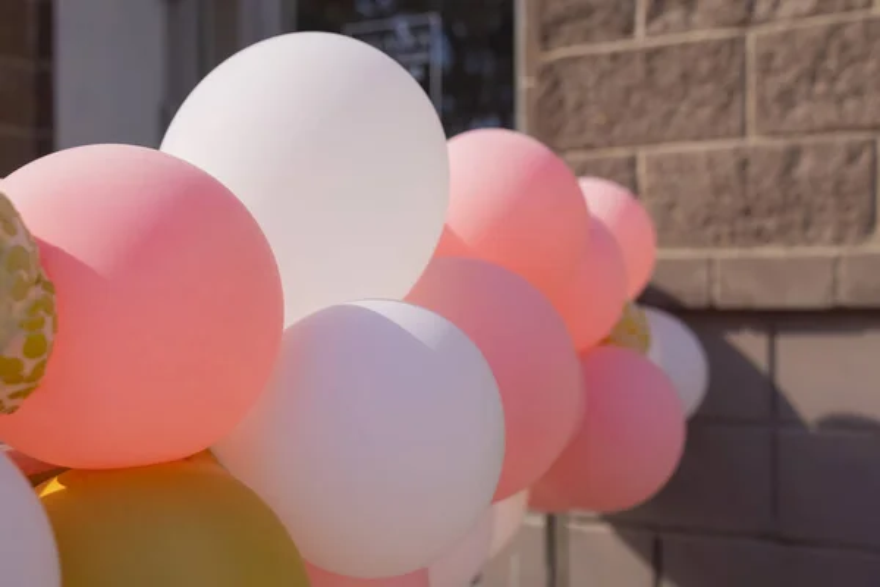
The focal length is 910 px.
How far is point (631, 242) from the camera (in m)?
1.730
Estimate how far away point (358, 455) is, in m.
0.875
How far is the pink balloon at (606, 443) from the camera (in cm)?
148.9
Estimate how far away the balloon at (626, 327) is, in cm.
164.6
